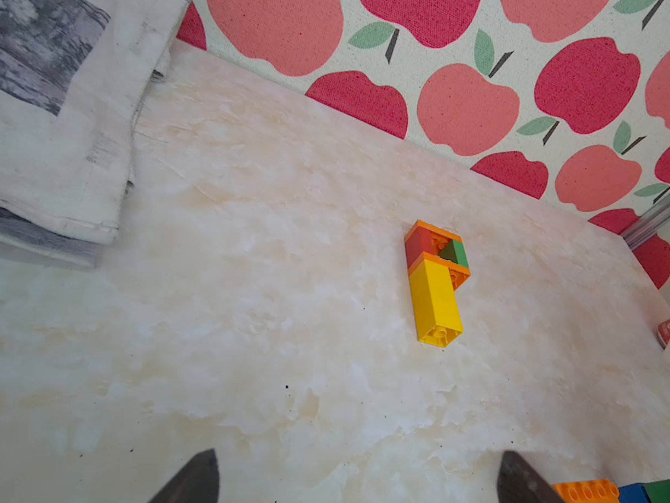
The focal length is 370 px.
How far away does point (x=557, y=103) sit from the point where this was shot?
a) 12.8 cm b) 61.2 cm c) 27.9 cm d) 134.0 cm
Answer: b
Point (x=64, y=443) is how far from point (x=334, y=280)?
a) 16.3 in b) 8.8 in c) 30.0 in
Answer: b
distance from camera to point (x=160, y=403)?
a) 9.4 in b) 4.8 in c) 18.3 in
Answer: a
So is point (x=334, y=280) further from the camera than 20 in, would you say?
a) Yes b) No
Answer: b
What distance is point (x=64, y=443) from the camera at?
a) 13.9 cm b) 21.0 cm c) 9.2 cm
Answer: b
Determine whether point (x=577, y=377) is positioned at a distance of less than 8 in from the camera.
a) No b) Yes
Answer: a
